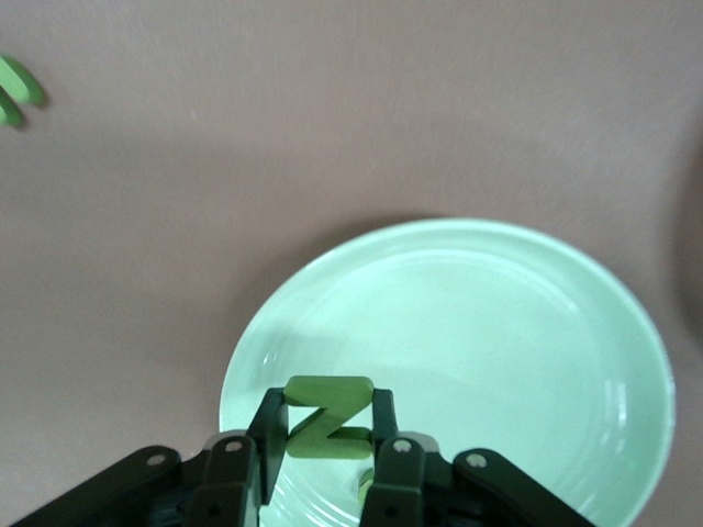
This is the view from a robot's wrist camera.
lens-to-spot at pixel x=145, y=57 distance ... 176 mm.
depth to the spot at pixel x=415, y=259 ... 187 mm.
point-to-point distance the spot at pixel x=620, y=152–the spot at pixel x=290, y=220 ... 146 mm.
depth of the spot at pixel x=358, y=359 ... 205 mm.
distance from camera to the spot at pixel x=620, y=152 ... 181 mm.
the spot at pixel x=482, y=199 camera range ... 188 mm.
